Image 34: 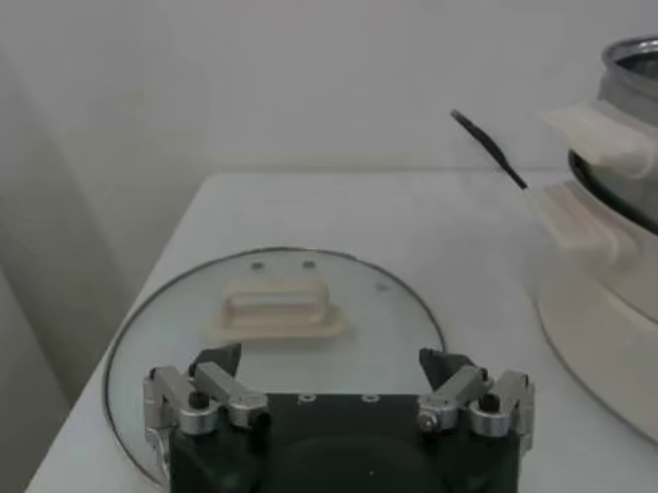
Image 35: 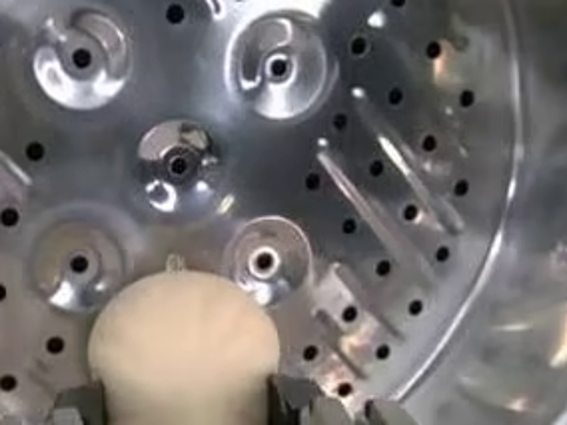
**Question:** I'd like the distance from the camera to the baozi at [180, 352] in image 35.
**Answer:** Somewhere near 8.6in.

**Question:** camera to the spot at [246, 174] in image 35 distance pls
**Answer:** 9.9in or so.

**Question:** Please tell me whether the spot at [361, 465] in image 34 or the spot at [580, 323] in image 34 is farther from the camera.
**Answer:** That would be the spot at [580, 323] in image 34.

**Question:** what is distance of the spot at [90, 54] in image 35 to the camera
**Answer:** It's about 8.7in away.

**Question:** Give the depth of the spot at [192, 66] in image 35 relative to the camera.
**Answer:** It's roughly 9.2in from the lens.

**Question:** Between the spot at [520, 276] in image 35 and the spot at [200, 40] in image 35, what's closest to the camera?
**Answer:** It's the spot at [200, 40] in image 35.

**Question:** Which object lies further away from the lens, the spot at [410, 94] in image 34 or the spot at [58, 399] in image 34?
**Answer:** The spot at [58, 399] in image 34 is deeper.

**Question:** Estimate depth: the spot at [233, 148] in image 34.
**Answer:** Roughly 25.2in from the viewpoint.

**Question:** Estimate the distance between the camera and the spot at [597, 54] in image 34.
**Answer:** Looks like 23.0in.

